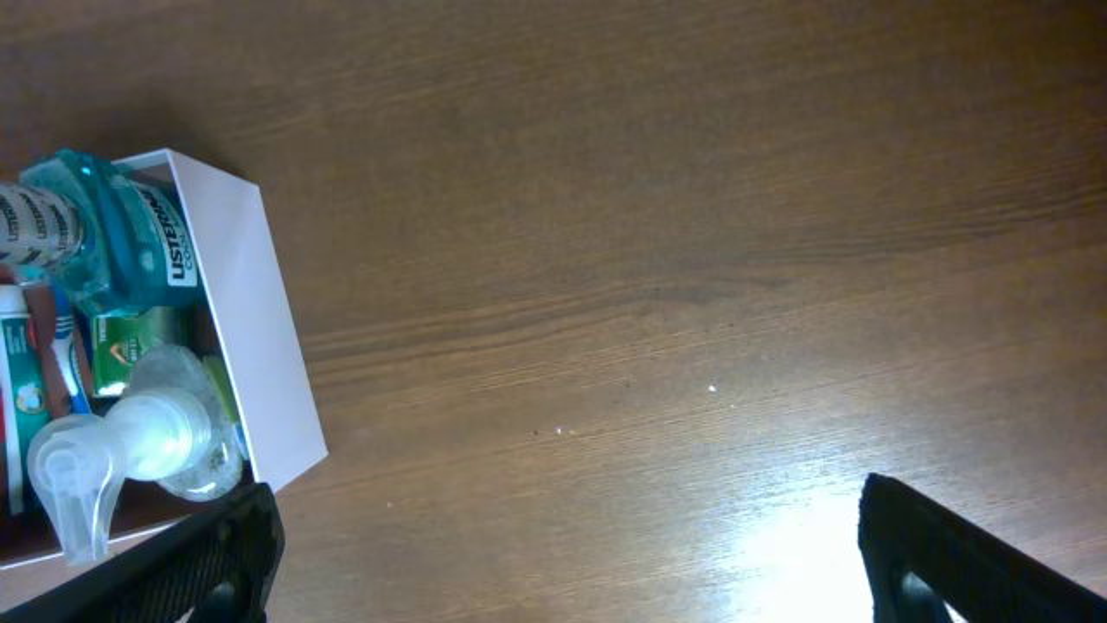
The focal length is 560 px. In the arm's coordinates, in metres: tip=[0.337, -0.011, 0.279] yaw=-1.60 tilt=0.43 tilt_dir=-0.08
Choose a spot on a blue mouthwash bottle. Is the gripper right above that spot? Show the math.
Blue mouthwash bottle: at (94, 225)
Spot straight below the gripper: (541, 363)
Offset right in the image ≈ -0.198 m
Offset up in the image ≈ 0.072 m
Image right, in the arm's axes = (cos(yaw), sin(yaw)) = (cos(-1.60), sin(-1.60)) = (-0.029, -1.000)
Image up, in the arm's axes = (-sin(yaw), cos(yaw)) = (1.000, -0.029)
Move = offset right × image right + offset up × image up = -0.198 × (-0.029, -1.000) + 0.072 × (1.000, -0.029) = (0.078, 0.196) m
Goal = tip + move = (0.337, -0.011) + (0.078, 0.196) = (0.415, 0.185) m
Distance to move = √(0.078² + 0.196²) = 0.211 m
Lined up (within 0.02 m)? 0.211 ≥ 0.02, so no
